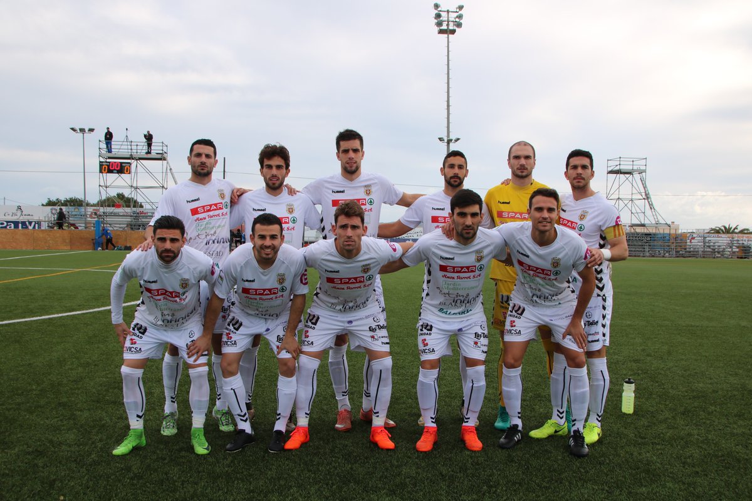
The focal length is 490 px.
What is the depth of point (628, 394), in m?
4.473
